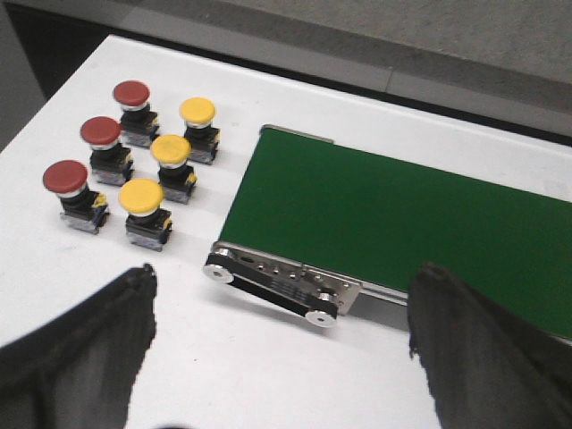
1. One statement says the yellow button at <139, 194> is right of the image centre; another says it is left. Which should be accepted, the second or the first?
The second
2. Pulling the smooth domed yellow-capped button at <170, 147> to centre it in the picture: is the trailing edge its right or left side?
Left
